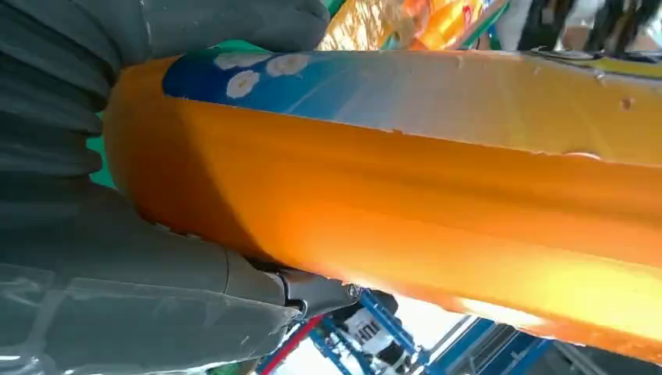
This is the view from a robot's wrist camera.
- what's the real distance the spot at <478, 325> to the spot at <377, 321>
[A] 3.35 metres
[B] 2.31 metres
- B
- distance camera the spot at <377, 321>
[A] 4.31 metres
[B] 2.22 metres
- B
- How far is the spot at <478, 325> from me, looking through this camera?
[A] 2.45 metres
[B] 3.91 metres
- B
